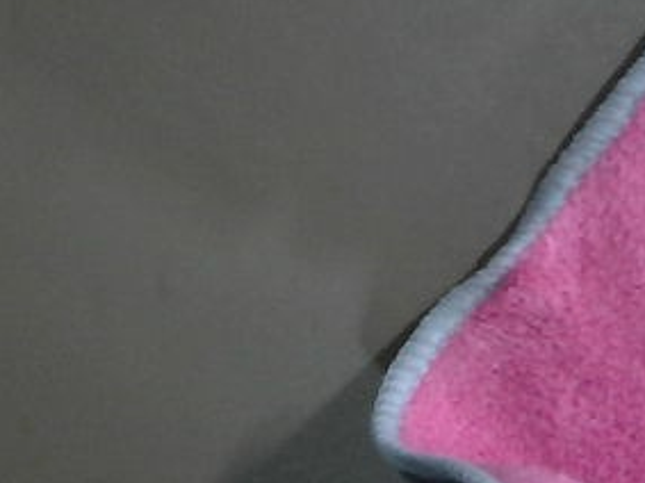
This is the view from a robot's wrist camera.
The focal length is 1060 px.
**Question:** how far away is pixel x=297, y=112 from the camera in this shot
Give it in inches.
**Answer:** 8

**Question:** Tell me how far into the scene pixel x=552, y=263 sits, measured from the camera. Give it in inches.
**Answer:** 8

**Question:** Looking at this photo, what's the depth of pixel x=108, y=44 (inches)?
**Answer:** 8

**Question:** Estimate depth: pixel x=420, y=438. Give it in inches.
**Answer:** 8

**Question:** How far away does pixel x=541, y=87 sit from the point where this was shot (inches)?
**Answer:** 8

